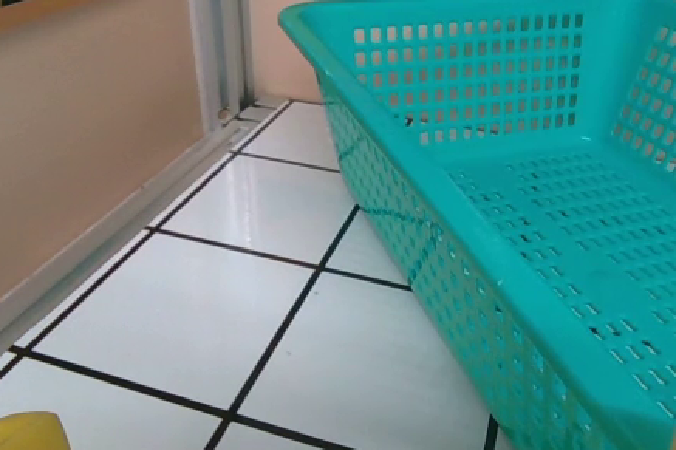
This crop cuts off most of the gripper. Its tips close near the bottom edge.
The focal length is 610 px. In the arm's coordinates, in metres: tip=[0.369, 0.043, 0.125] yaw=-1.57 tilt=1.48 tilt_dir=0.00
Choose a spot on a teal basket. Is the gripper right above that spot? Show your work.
Teal basket: at (611, 232)
Where the gripper would land: below the image
Error right in the image ≈ 0.147 m
Error up in the image ≈ 0.235 m
Image right, in the arm's axes = (cos(yaw), sin(yaw)) = (cos(-1.57), sin(-1.57)) = (0.001, -1.000)
Image up, in the arm's axes = (-sin(yaw), cos(yaw)) = (1.000, 0.001)
Move = error right × image right + error up × image up = 0.147 × (0.001, -1.000) + 0.235 × (1.000, 0.001) = (0.235, -0.147) m
New position = tip + move = (0.369, 0.043) + (0.235, -0.147) = (0.604, -0.104) m
Distance to move = √(0.235² + (-0.147)²) = 0.277 m
Lined up (within 0.02 m)? 0.277 ≥ 0.02, so no
